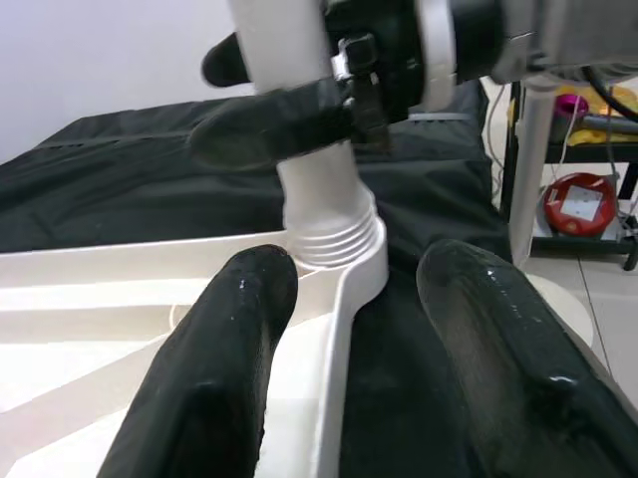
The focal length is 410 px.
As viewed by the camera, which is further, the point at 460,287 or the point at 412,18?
the point at 412,18

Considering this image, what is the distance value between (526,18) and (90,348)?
0.892 feet

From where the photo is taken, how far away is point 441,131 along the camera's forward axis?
36.1 centimetres

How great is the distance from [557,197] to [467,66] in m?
1.033

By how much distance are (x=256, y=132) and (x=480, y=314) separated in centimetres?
10.2

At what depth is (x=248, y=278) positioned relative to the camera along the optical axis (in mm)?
74

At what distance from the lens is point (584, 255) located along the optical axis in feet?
3.443

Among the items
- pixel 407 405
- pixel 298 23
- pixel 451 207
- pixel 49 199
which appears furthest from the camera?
pixel 49 199

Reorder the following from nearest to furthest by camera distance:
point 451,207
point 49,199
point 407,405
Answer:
point 407,405 < point 451,207 < point 49,199

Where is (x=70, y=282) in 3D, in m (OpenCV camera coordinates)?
(-0.162, 0.031, 0.255)

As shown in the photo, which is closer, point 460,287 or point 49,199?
point 460,287

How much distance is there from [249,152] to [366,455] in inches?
5.12

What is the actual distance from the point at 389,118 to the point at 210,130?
2.68 inches

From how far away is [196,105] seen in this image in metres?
0.538

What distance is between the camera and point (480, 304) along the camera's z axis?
0.069m

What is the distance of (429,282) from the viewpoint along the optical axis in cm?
9.3

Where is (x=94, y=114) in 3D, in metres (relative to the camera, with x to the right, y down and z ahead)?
(-0.357, -0.186, 0.622)

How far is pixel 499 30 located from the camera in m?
0.150

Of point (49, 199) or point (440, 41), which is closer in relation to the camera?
point (440, 41)

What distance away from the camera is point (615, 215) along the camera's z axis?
989 mm

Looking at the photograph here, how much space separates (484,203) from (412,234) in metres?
0.062

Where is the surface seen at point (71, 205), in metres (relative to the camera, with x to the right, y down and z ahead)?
(-0.235, -0.026, 0.372)

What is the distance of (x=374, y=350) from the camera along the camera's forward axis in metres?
0.205
